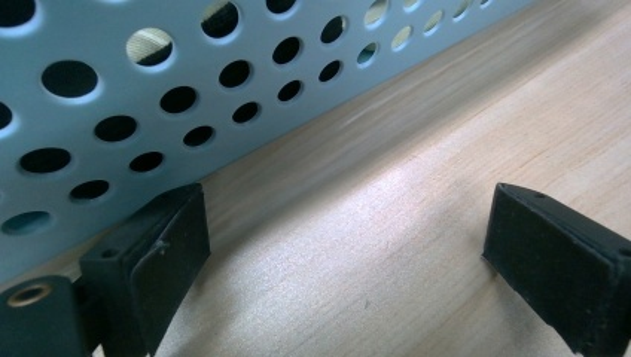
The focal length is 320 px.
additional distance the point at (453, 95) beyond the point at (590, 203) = 2.1cm
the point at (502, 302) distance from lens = 9.3cm
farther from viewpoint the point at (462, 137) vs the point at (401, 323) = the point at (462, 137)
